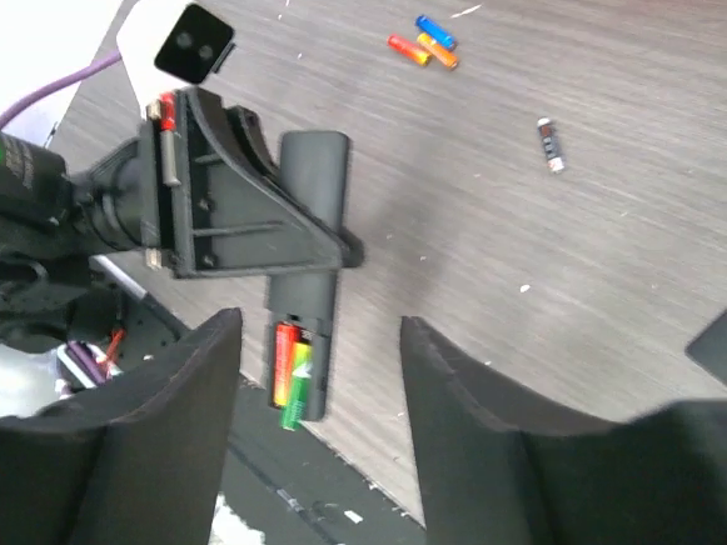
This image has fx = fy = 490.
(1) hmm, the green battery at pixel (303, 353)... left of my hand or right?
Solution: left
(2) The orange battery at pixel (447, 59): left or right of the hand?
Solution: right
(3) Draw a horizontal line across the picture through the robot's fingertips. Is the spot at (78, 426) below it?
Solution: yes
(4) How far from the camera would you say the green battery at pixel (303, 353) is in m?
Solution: 0.251
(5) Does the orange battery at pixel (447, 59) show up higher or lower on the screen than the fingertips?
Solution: higher
